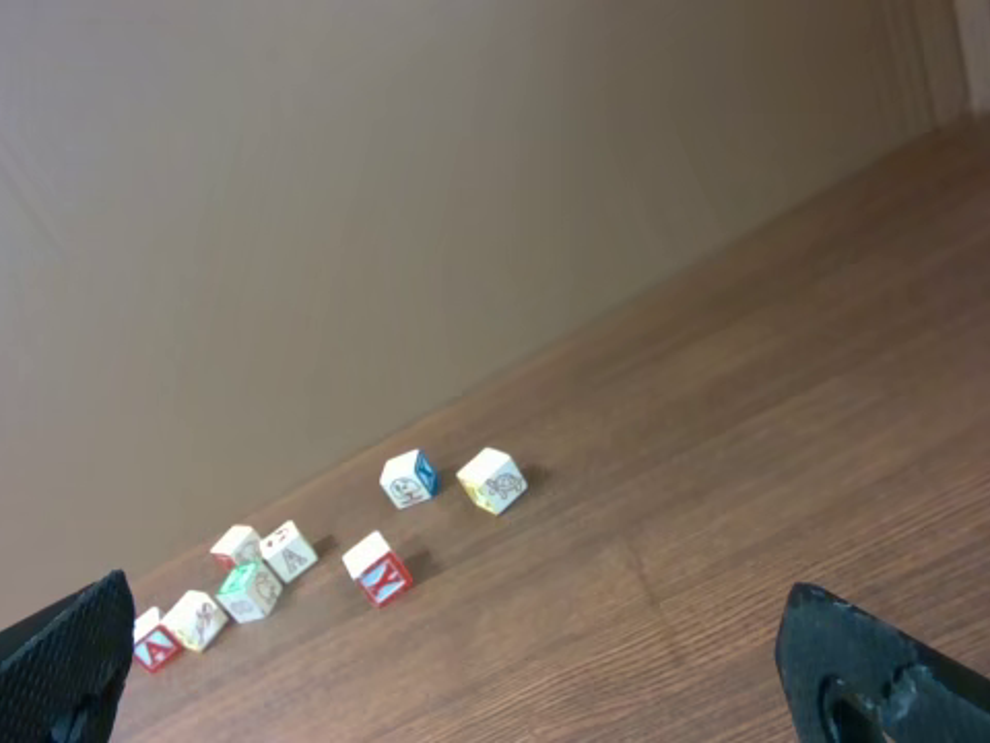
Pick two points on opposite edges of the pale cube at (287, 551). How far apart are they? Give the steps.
Real size ≈ 3.9 cm
Edge pixels: (272, 532), (302, 571)
Size in pixels = √((302 − 272)² + (571 − 532)²) = 49 px
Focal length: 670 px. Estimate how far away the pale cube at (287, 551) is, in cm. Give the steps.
Distance = focal length × real size ÷ size in pixels = 670 × 3.9 ÷ 49 = 53.3 cm
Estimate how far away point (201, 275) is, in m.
0.58
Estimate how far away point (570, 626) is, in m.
0.34
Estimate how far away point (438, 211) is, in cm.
58.9
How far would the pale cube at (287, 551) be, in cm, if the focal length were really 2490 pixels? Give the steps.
Distance = focal length × real size ÷ size in pixels = 2490 × 3.9 ÷ 49 = 198.2 cm
